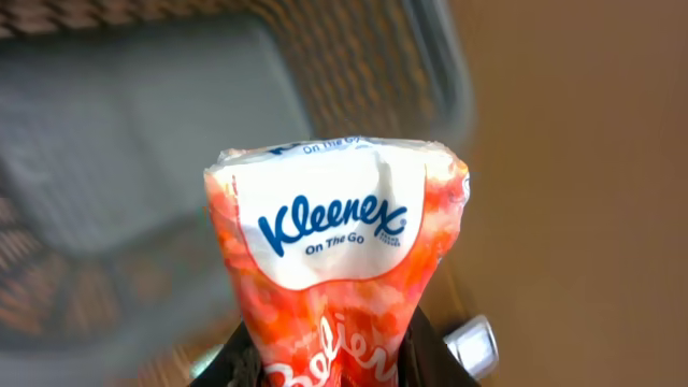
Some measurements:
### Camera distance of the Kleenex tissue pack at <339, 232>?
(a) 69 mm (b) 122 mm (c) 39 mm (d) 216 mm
(a)

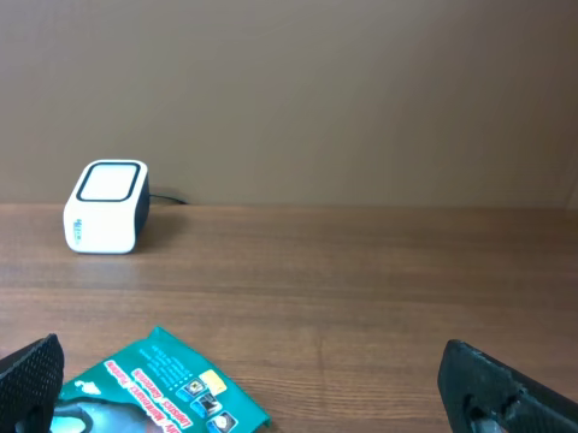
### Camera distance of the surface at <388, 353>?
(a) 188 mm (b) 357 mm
(b)

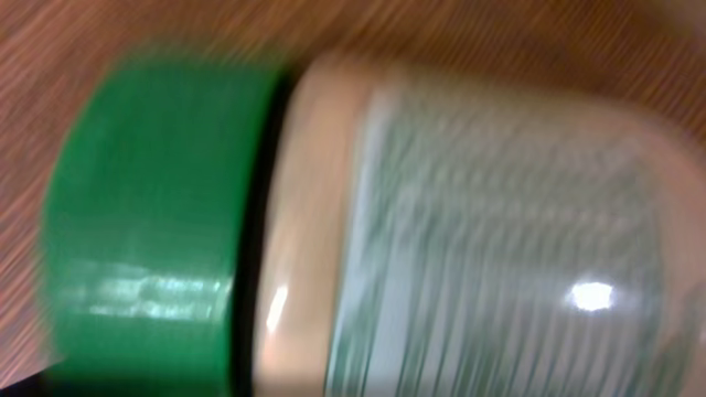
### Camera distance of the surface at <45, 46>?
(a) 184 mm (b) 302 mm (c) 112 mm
(c)

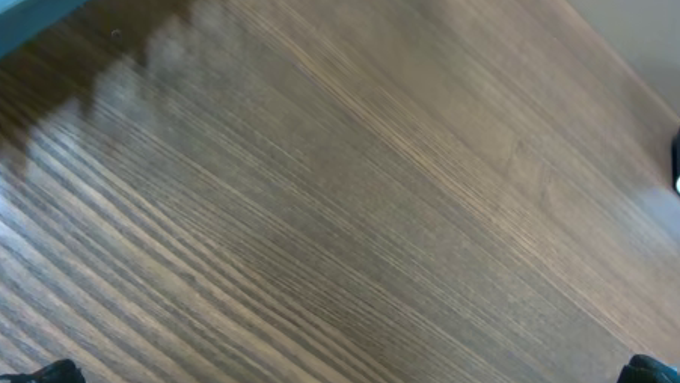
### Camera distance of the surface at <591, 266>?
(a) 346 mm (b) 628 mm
(a)

